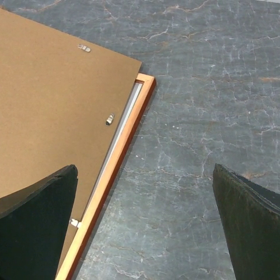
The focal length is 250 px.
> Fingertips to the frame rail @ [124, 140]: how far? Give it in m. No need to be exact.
0.26
